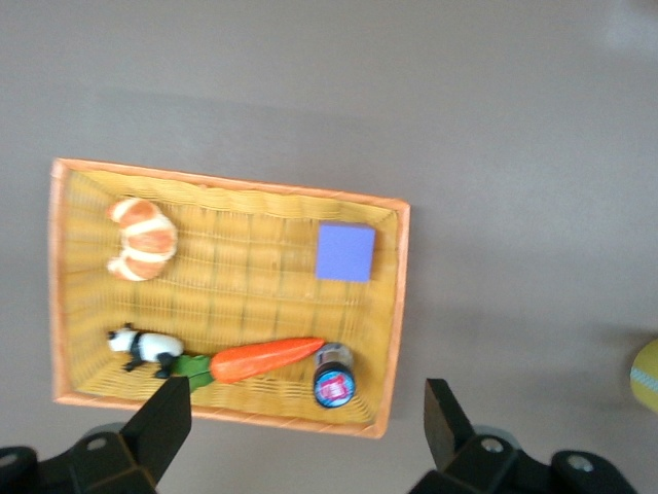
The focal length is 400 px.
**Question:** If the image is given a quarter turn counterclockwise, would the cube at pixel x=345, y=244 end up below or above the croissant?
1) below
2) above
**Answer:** 2

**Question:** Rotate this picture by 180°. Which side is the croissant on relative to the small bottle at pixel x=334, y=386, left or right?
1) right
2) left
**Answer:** 1

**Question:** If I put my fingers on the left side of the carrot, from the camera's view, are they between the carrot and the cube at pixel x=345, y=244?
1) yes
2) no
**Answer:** 2

